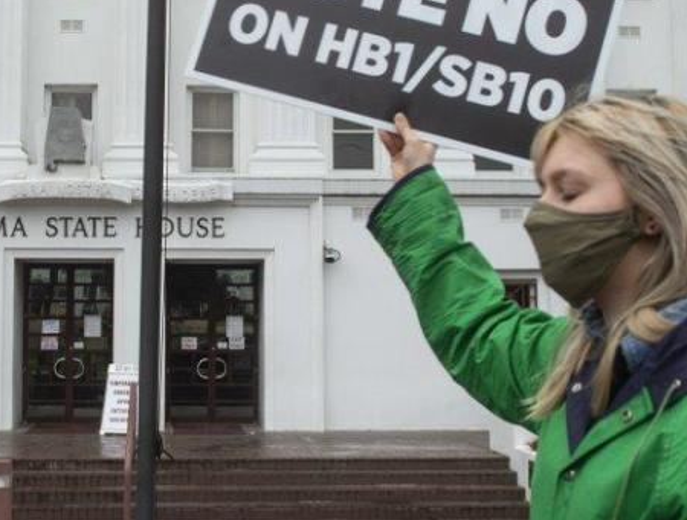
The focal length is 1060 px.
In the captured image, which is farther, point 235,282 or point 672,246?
point 235,282

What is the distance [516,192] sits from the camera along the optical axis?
20.7m

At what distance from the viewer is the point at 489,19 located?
3.21m

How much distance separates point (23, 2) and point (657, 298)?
65.7 ft

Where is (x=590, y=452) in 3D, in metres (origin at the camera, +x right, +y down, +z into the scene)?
(0.40, 0.32, 1.81)

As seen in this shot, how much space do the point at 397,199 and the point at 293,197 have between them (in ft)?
57.6

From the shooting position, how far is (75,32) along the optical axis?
20547 mm

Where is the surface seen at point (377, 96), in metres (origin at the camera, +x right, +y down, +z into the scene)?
(0.10, -0.49, 3.18)

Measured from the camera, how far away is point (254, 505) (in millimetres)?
13143

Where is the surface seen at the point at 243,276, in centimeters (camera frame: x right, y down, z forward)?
(-196, 33, 2055)

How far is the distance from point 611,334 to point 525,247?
63.8ft

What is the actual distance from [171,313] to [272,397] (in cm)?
265

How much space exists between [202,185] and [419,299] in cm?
1732

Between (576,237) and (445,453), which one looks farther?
(445,453)

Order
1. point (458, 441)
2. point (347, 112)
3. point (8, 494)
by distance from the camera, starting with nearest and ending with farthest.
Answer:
1. point (347, 112)
2. point (8, 494)
3. point (458, 441)

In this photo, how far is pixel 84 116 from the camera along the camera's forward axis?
67.4 feet

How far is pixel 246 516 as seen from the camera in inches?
510

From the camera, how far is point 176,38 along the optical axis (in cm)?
2065

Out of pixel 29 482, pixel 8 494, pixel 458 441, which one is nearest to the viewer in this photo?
pixel 8 494

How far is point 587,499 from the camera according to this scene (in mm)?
1766

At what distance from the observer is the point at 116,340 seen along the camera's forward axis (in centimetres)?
1933

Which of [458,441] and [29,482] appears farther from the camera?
[458,441]

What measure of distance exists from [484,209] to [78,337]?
8.20 meters
